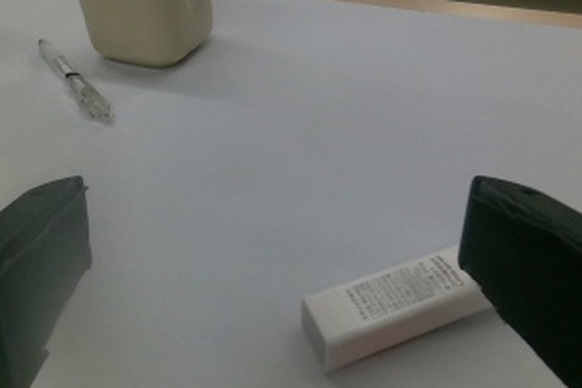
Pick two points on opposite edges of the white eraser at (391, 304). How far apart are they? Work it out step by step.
Actual size ≈ 2.2 cm
Edges: (379, 273), (405, 338)
Size in the image = √((405 − 379)² + (338 − 273)²) = 70 px
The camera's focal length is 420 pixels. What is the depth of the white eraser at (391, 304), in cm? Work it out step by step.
Depth = focal length × actual size / size in the image = 420 × 2.2 / 70 = 13.2 cm
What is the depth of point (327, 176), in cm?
21.7
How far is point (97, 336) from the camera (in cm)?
15.4
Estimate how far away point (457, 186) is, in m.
0.208
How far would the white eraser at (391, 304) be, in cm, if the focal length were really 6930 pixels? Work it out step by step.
Depth = focal length × actual size / size in the image = 6930 × 2.2 / 70 = 217.8 cm
